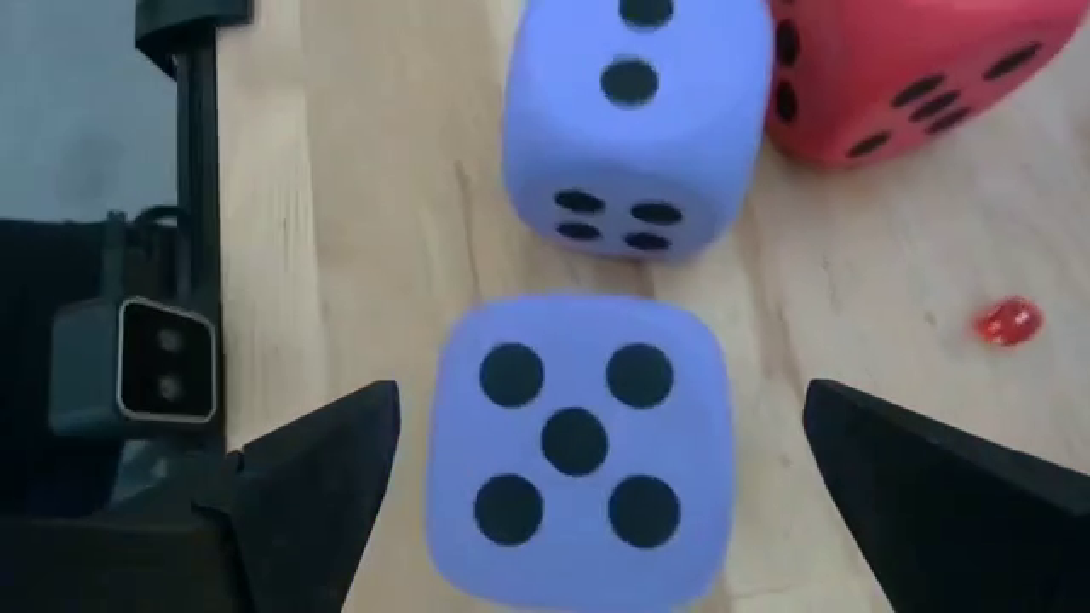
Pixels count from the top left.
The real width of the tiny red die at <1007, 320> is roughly 1.6 centimetres.
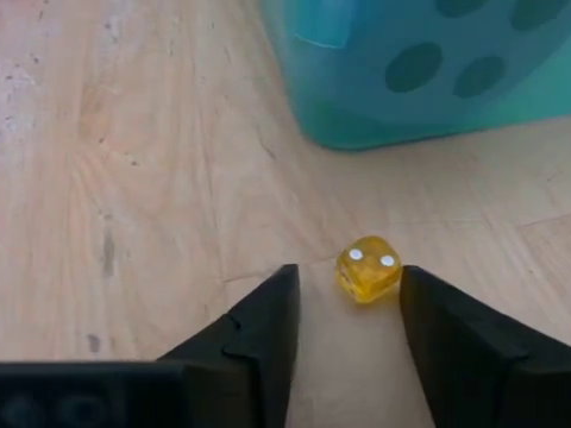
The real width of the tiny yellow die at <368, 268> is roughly 1.9 centimetres.
